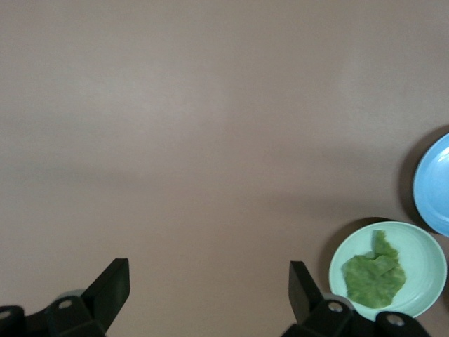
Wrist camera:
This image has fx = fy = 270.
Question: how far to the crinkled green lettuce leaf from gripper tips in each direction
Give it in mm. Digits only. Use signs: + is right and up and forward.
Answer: [280, -156, 315]

